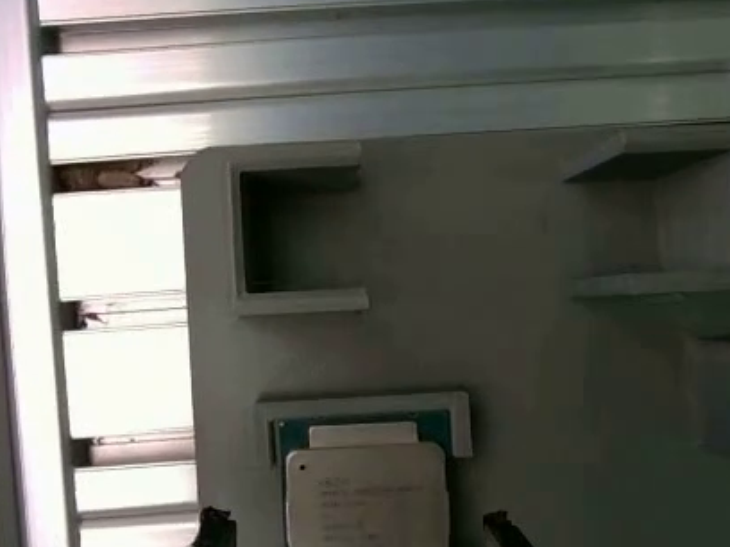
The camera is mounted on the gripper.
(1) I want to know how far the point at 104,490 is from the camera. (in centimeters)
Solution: 19.9 cm.
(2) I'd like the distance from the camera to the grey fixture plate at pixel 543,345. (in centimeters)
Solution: 20.4 cm.
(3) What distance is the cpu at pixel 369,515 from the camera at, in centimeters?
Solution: 18.3 cm.
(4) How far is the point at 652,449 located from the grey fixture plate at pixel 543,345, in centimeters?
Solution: 4.4 cm.
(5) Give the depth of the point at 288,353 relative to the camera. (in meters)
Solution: 0.198 m.
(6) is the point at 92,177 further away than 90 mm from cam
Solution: Yes.
